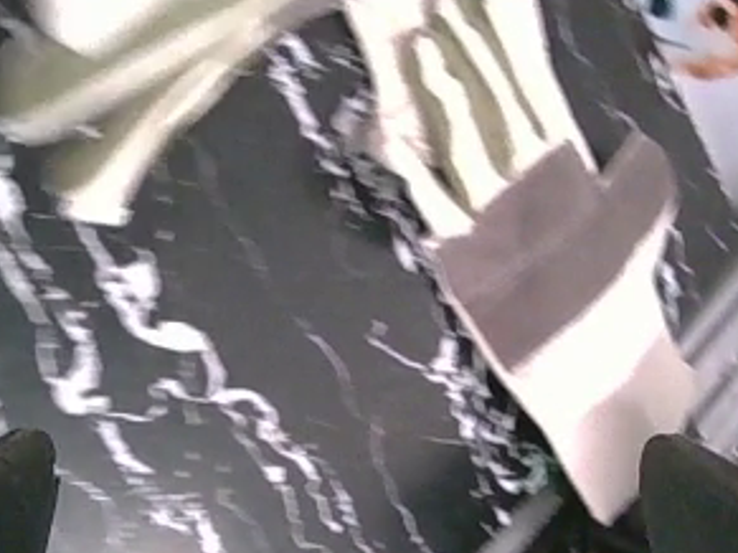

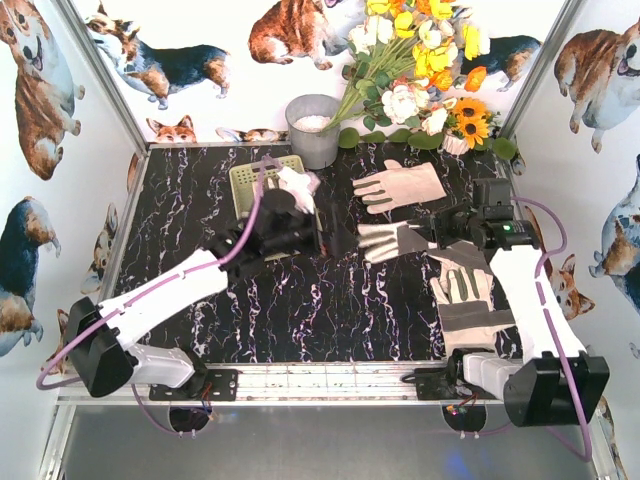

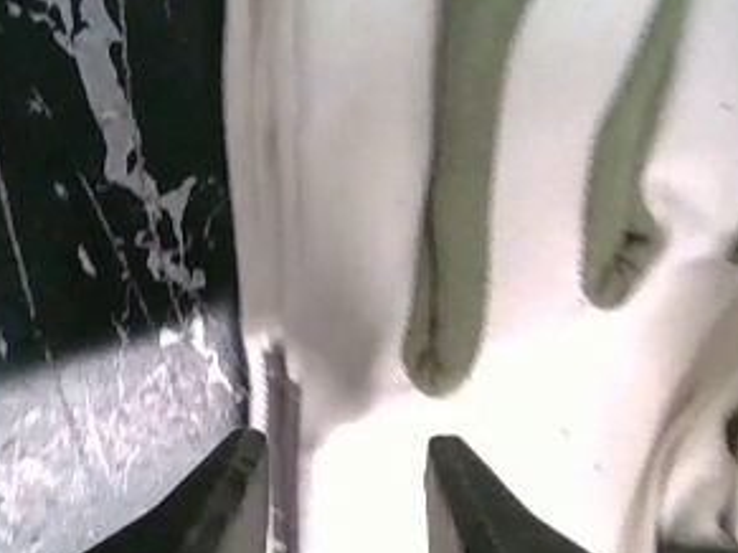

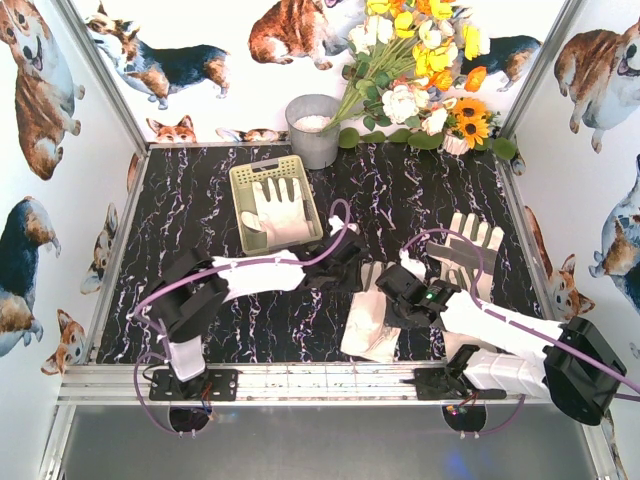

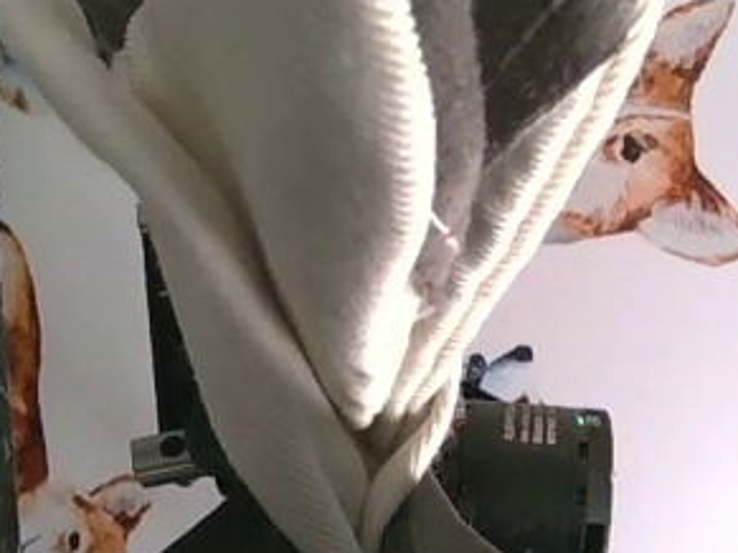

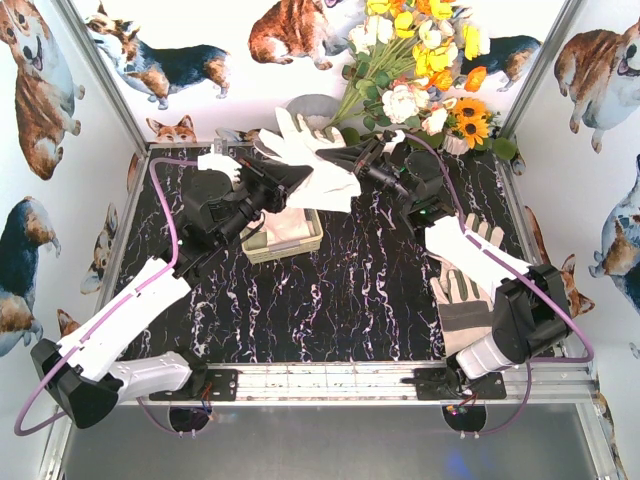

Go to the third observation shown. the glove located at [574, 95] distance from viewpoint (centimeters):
14.2
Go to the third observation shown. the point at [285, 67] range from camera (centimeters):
13.9
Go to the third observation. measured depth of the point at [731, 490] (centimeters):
18.7
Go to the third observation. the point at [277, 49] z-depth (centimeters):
14.2
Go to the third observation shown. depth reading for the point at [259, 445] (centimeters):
13.8
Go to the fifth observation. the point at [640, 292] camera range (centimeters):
74.8
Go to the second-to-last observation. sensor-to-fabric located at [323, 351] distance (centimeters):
9.9
